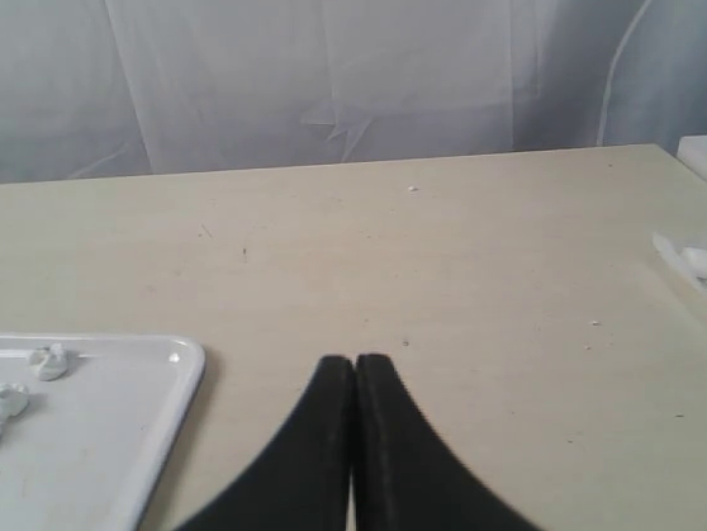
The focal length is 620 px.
Less than 200 centimetres from the camera: is that where the surface at 295,136 is? Answer: Yes
Less than 30 centimetres from the camera: is that where the surface at 205,245 is? Answer: No
Less than 20 centimetres from the camera: is that where the surface at 603,240 is? Answer: No
Less than 4 centimetres from the camera: is that where the surface at 328,399 is? Answer: No
Less than 90 centimetres from the camera: is that where the surface at 411,311 is? Answer: Yes
Less than 200 centimetres from the camera: is that where the surface at 375,63 is? Answer: Yes
Can you tell how far the surface at 314,412 is from the camera (centimeters)? Answer: It's 9.4 centimetres away.
